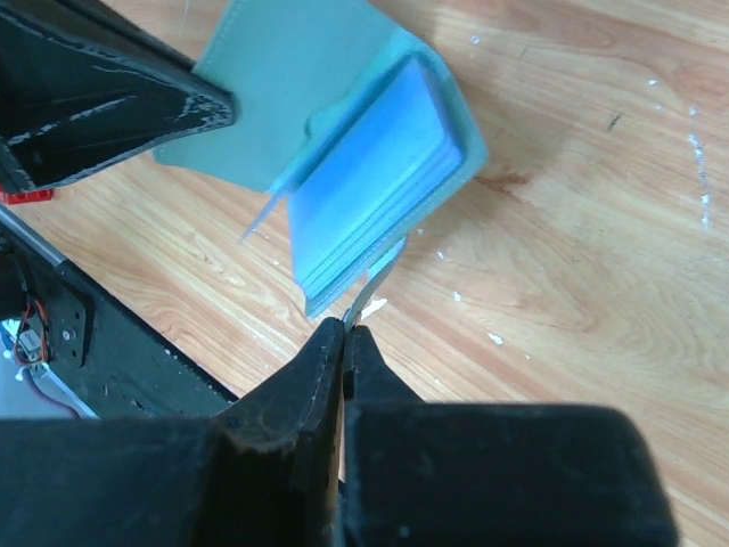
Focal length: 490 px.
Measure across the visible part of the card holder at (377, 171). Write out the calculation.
Actual size ≈ 10.3 cm
Opposite edges: (249, 188), (409, 33)
Apparent size = √((409 - 249)² + (188 - 33)²) = 223 px
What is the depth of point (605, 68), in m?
0.18
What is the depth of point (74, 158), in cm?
18.1
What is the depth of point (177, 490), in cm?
3.2
